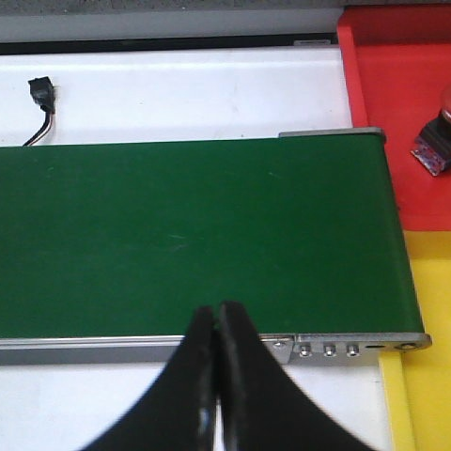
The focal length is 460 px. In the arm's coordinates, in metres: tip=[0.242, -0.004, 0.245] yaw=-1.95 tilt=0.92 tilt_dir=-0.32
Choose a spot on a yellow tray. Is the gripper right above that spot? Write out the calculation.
Yellow tray: at (447, 404)
Where the gripper would land: (252, 429)
Error right in the image ~ 0.130 m
Error up in the image ~ 0.022 m
Image right, in the arm's axes = (cos(yaw), sin(yaw)) = (cos(-1.95), sin(-1.95)) = (-0.370, -0.929)
Image up, in the arm's axes = (-sin(yaw), cos(yaw)) = (0.929, -0.370)
Move = error right * image right + error up * image up = 0.130 * (-0.370, -0.929) + 0.022 * (0.929, -0.370) = (-0.028, -0.129) m
Target = tip + move = (0.242, -0.004) + (-0.028, -0.129) = (0.214, -0.133) m
Length of the move = sqrt((-0.028)**2 + (-0.129)**2) = 0.132 m
Lined up (within 0.02 m)? 0.132 >= 0.02, so no
